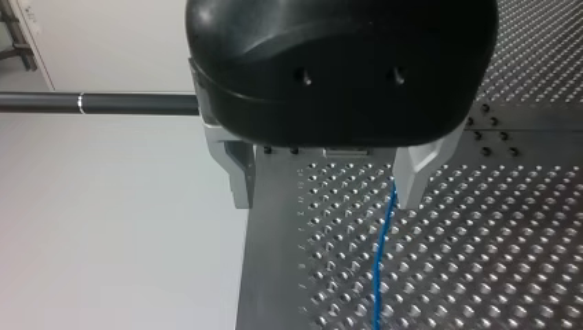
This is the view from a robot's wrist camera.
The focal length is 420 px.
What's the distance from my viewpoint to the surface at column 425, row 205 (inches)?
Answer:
15.8 inches
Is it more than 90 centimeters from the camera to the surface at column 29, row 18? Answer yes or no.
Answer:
Yes
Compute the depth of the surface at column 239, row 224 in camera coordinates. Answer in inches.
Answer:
15.2 inches
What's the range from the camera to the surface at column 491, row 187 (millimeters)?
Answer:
422 millimeters
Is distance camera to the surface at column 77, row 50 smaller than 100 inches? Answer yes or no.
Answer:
Yes
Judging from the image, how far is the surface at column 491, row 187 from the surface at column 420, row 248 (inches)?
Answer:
4.6 inches
